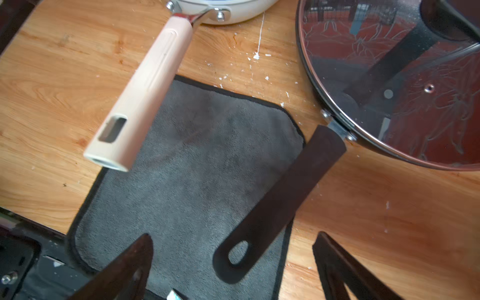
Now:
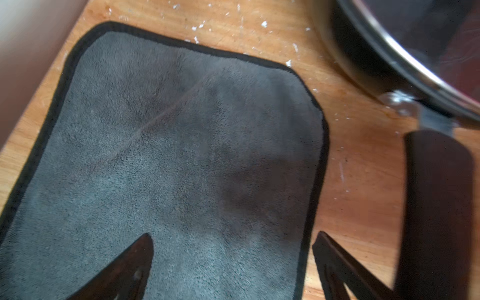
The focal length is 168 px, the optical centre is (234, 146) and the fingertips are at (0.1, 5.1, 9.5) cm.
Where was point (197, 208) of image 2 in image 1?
[215, 197]
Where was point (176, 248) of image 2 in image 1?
[198, 223]
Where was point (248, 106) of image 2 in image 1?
[253, 131]
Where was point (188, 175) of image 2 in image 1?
[210, 174]
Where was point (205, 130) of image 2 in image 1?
[223, 145]
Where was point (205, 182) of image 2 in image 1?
[221, 179]
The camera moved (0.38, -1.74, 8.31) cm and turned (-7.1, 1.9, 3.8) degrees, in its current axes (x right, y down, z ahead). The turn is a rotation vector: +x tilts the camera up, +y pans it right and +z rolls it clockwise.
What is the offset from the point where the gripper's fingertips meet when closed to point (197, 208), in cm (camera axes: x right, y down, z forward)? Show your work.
Match in image 1: (215, 197)
Lens distortion: small
Corrected for the turn = (215, 197) rotated by (7.1, -1.9, -3.8) degrees = (213, 176)
Parallax in y = 176 − 208 = -32 px
Pixels from centre = 176 − 146 = 30 px
Depth = (focal length × move down − pixels from centre × move ahead) / parallax = (168 × (-1.74) − 30 × 8.31) / (-32) = (-292.32 − 249.3) / (-32) = -541.62 / (-32) = 16.9 cm
Right of the camera ≈ -3.7 cm
Down from the camera ≈ 5.8 cm
From the fingertips = (right, down, depth) − fingertips = (-3.7, 5.8, 16.9) − (0.1, 5.1, 9.5) = (-3.8, 0.7, 7.4) cm
Is that point where the fingertips would close? no
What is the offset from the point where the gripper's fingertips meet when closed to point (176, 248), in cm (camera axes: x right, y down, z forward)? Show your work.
Match in image 1: (198, 223)
Lens distortion: small
Corrected for the turn = (198, 223) rotated by (7.1, -1.9, -3.8) degrees = (198, 202)
Parallax in y = 202 − 248 = -46 px
Pixels from centre = 202 − 146 = 56 px
Depth = (focal length × move down − pixels from centre × move ahead) / parallax = (168 × (-1.74) − 56 × 8.31) / (-46) = (-292.32 − 465.36) / (-46) = -757.68 / (-46) = 16.5 cm
Right of the camera ≈ -5.8 cm
Down from the camera ≈ 9.3 cm
From the fingertips = (right, down, depth) − fingertips = (-5.8, 9.3, 16.5) − (0.1, 5.1, 9.5) = (-5.9, 4.2, 7.0) cm
Is that point where the fingertips would close? no
